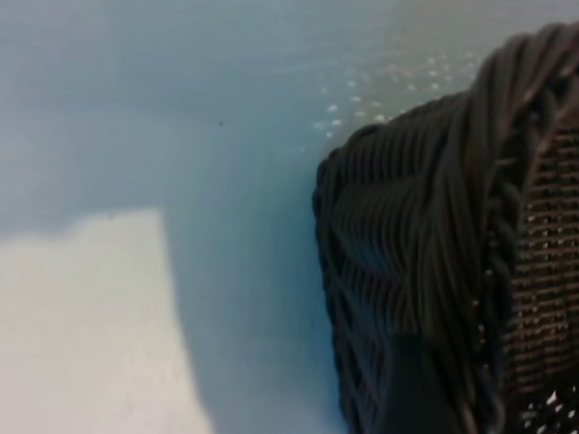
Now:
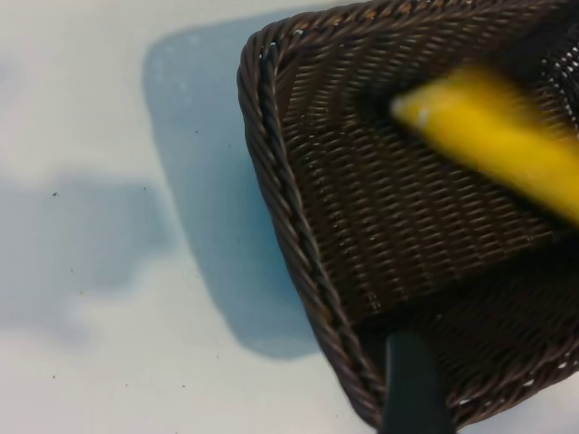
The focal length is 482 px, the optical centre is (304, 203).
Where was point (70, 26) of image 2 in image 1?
out of view
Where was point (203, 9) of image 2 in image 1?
out of view
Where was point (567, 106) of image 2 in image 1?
out of view
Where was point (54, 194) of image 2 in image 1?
out of view
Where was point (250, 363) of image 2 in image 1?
out of view
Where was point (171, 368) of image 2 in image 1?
out of view
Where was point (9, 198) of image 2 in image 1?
out of view
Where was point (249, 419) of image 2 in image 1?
out of view
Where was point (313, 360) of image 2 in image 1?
out of view
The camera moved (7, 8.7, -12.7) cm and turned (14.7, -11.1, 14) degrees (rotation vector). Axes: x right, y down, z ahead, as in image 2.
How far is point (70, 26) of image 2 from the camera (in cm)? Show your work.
Same point in image 1: out of view, so can't triangulate
Depth ~ 28.9 cm
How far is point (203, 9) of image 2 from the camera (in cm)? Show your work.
Same point in image 1: out of view, so can't triangulate
Depth ~ 32.0 cm
